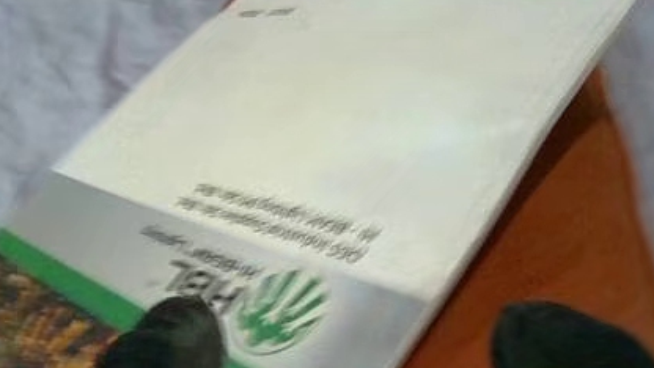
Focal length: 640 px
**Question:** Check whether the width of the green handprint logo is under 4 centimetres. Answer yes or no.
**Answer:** yes

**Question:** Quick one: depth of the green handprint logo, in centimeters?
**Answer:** 16.3 centimetres

